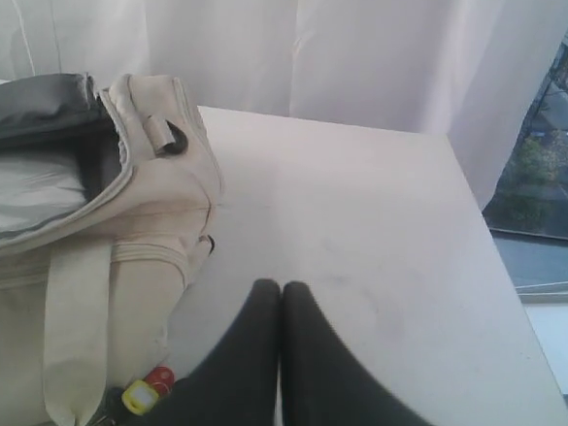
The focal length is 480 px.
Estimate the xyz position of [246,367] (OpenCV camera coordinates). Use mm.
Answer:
(-6, 25, 79)

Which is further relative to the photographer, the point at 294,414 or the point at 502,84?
the point at 502,84

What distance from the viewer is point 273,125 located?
768mm

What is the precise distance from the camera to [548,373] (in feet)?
1.420

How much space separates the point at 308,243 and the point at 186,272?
21.6 centimetres

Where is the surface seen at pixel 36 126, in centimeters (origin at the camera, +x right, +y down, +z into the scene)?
(-24.8, -8.7, 47.9)

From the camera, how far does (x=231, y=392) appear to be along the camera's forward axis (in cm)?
7.2

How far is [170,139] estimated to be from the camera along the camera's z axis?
0.423 metres

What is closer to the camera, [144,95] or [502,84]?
[144,95]

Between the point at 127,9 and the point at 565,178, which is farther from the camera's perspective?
the point at 565,178

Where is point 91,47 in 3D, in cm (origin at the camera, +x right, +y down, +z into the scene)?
(-35.5, -30.6, 87.4)

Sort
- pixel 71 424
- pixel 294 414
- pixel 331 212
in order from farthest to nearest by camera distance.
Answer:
pixel 331 212 > pixel 71 424 > pixel 294 414

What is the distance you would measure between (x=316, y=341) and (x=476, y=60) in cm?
77.6

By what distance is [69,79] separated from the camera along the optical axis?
53.4cm

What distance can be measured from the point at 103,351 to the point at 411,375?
25.3 centimetres

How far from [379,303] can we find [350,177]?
0.751 feet

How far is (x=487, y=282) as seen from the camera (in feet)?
1.695

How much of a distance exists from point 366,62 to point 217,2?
0.862ft

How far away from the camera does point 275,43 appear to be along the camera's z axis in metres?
0.789

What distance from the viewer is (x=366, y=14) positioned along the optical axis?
745 millimetres

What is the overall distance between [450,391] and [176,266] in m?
0.250

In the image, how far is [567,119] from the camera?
1948 mm

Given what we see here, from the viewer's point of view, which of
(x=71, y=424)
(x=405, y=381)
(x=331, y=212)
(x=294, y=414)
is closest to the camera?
(x=294, y=414)
